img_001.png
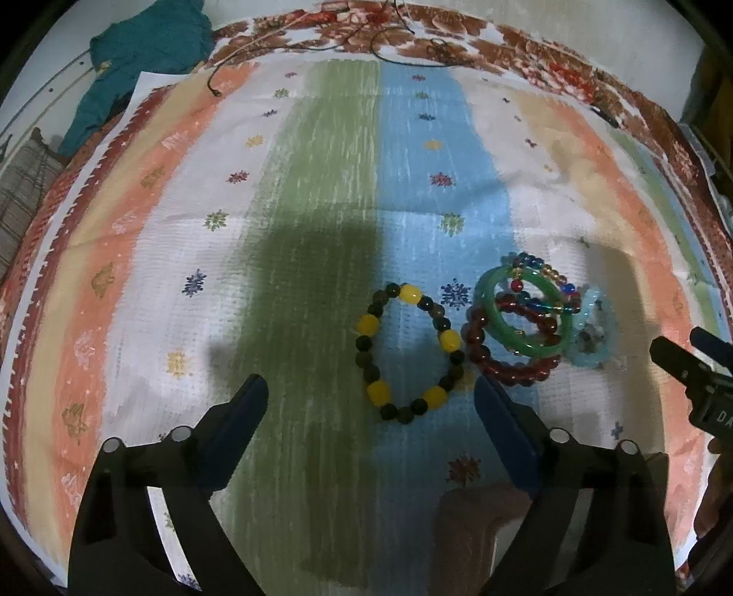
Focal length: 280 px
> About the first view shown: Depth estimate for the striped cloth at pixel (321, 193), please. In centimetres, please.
22.0
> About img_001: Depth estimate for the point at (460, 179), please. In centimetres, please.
23.5
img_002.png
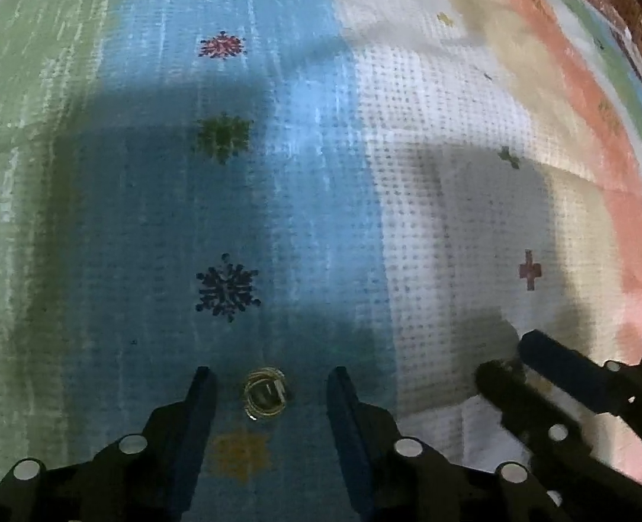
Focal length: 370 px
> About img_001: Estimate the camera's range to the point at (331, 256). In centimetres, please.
19.4
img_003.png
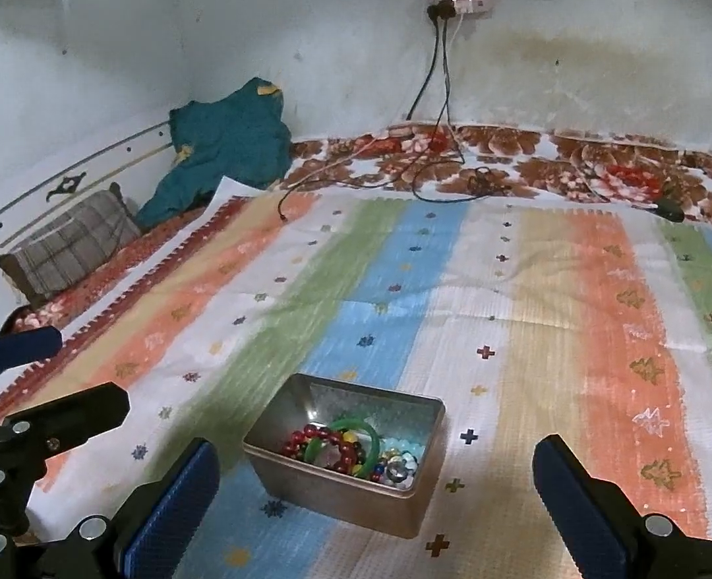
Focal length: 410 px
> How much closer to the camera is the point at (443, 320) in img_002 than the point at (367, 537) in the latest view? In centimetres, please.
13.0
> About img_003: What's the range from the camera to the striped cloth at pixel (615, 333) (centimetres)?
41.6
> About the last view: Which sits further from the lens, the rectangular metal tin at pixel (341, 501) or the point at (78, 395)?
rectangular metal tin at pixel (341, 501)
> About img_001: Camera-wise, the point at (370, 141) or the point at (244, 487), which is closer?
point at (244, 487)
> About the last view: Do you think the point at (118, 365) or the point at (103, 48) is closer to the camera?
point at (118, 365)
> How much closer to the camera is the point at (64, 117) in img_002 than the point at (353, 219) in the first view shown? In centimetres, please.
9.3
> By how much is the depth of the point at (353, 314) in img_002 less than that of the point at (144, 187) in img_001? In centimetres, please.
9.2
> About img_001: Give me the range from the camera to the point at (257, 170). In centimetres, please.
23.0
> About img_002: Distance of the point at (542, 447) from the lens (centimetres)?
9.6
